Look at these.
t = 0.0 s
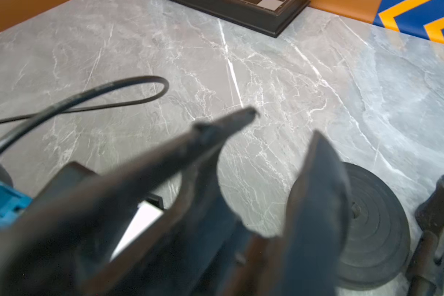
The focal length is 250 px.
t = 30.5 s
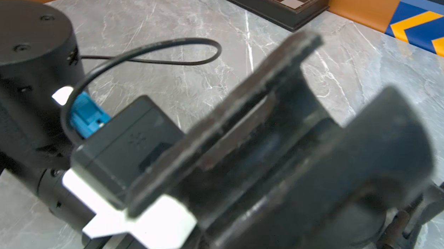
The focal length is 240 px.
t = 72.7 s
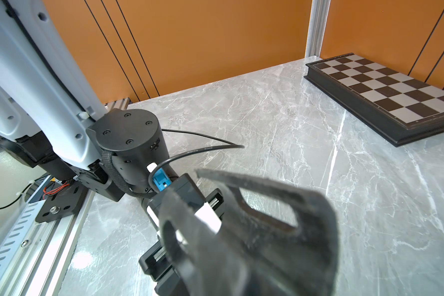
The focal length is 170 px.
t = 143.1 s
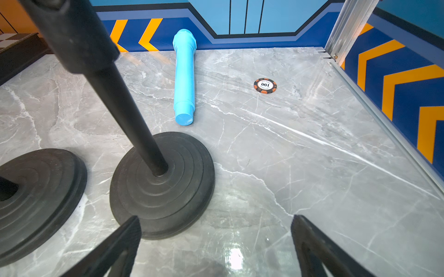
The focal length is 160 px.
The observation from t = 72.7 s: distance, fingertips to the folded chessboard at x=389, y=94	44.0 cm
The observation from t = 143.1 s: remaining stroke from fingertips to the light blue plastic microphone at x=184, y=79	19.3 cm
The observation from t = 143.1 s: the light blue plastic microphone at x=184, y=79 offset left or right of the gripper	5.4 cm to the left
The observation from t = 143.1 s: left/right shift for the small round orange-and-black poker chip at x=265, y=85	8.5 cm to the right
